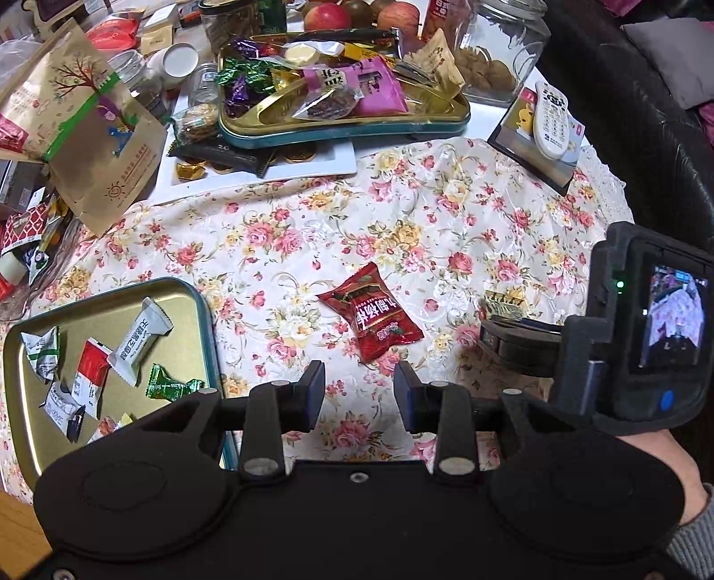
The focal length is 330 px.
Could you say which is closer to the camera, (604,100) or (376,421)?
(376,421)

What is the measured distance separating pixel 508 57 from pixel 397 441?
0.501 metres

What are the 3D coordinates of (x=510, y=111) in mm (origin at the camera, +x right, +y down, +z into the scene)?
(205, -246, 376)

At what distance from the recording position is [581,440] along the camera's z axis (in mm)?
59

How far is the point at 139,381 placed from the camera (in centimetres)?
27.1

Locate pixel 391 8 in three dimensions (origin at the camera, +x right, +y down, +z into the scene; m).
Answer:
(0.050, -0.458, 0.395)

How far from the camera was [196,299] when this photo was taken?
0.896 ft

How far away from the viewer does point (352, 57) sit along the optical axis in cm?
33.0

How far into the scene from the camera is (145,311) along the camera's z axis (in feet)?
0.902

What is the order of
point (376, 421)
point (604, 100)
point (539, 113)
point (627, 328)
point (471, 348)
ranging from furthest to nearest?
point (604, 100), point (539, 113), point (471, 348), point (376, 421), point (627, 328)

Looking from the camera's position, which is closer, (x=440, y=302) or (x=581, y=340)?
(x=581, y=340)

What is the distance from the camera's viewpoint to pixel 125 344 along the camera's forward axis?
25.9cm

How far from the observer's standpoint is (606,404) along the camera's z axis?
4.26 inches

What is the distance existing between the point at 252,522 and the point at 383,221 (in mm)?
321

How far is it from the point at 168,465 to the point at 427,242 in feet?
1.036

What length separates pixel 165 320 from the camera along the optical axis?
0.287m

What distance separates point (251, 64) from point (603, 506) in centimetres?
44.1

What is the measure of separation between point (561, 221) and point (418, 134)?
21.1 cm

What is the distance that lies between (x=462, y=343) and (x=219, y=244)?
0.870ft

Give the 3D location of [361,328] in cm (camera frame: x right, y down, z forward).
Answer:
(0.1, 3.2, 27.7)

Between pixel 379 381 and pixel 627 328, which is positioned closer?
pixel 627 328

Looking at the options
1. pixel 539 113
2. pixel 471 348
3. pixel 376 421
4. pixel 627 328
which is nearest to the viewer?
pixel 627 328

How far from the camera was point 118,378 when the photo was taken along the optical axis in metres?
0.269
